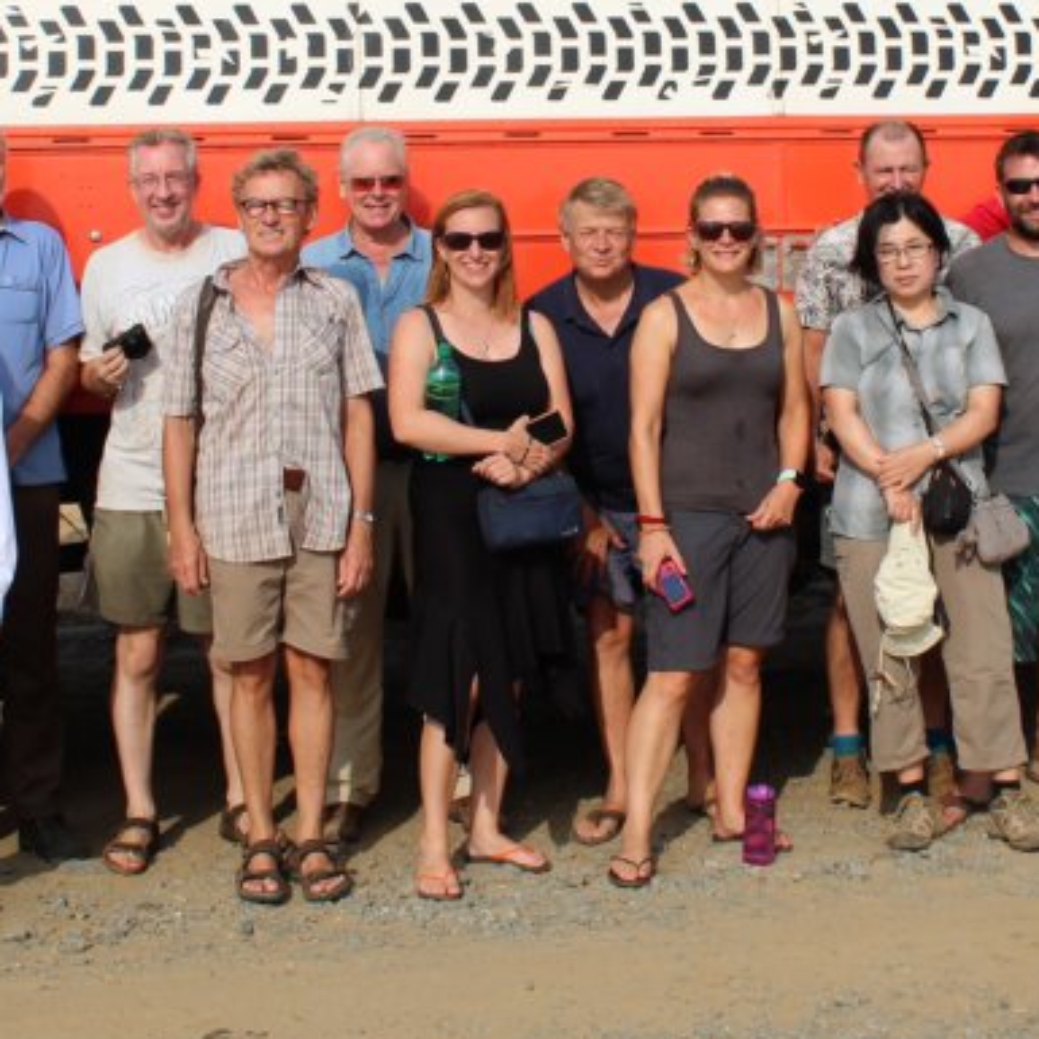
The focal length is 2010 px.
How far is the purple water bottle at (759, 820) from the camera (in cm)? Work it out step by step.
Edges: (761, 782), (761, 866)
Real size ≈ 23.2 cm
Size in pixels = 866 - 782 = 84 px
Depth = focal length · real size / size in pixels = 2010 · 23.2 / 84 = 555.1 cm
